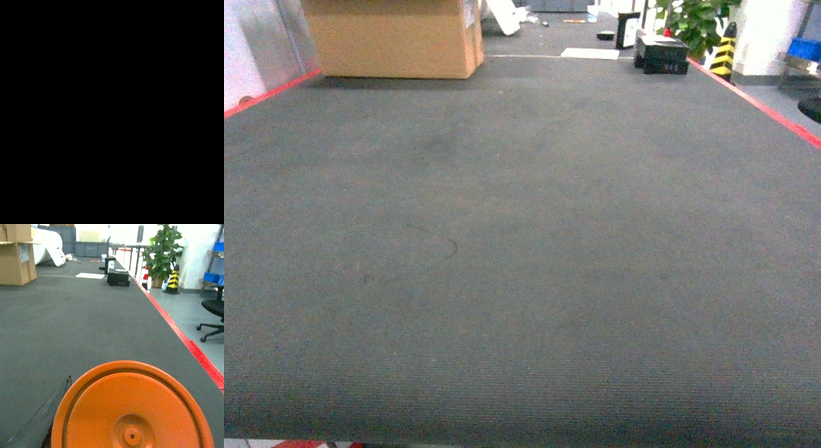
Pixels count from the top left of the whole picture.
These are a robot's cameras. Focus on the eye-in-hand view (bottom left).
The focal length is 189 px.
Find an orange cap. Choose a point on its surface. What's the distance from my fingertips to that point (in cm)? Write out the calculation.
Where the fingertips would meet: at (105, 383), depth ≈ 10.1 cm
Orange cap: at (132, 411), depth ≈ 6.5 cm
Forward = object depth - fingertip depth = 6.5 - 10.1 = -3.6 cm
Right of the fingertips ≈ 0.6 cm
Down from the fingertips ≈ 0.2 cm
Total distance = sqrt(forward^2 + right^2 + down^2) = sqrt((-3.6)^2 + 0.6^2 + 0.2^2) = 3.7 cm
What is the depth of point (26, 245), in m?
1.203
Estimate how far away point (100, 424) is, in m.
0.065
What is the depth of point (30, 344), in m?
0.576
